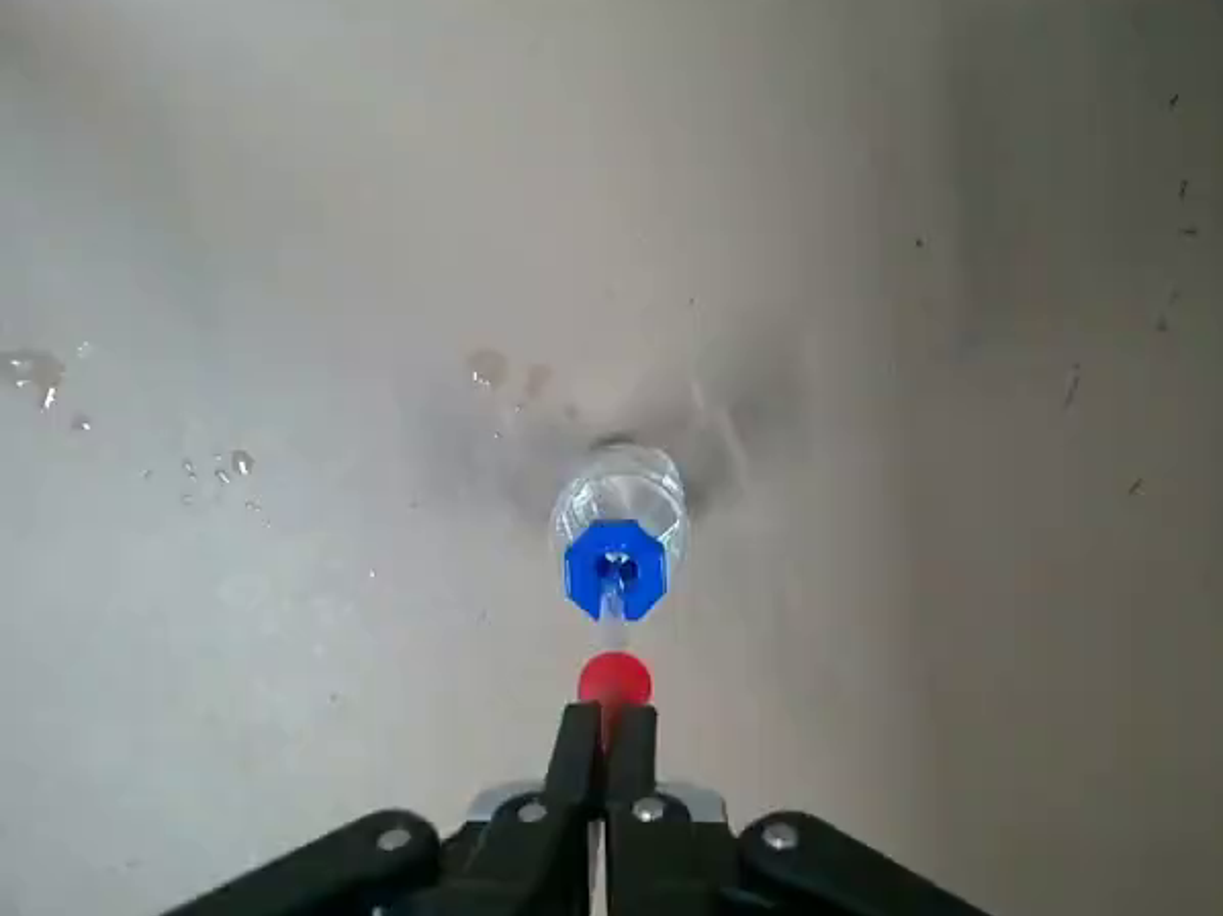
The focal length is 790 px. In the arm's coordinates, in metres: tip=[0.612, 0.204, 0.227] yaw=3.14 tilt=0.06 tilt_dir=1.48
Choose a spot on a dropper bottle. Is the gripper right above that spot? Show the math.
Dropper bottle: at (612, 536)
Where the gripper would land: (634, 566)
Error right in the picture ~ -0.007 m
Error up in the picture ~ 0.010 m
Picture right, in the arm's axes = (cos(yaw), sin(yaw)) = (cos(3.14), sin(3.14)) = (-1.000, 0.002)
Picture up, in the arm's axes = (-sin(yaw), cos(yaw)) = (-0.002, -1.000)
Move = error right * picture right + error up * picture up = -0.007 * (-1.000, 0.002) + 0.010 * (-0.002, -1.000) = (0.007, -0.010) m
New position = tip + move = (0.612, 0.204) + (0.007, -0.010) = (0.619, 0.194) m
Distance to move = sqrt(0.007**2 + (-0.010)**2) = 0.012 m
Lined up (within 0.02 m)? 0.012 < 0.02, so yes
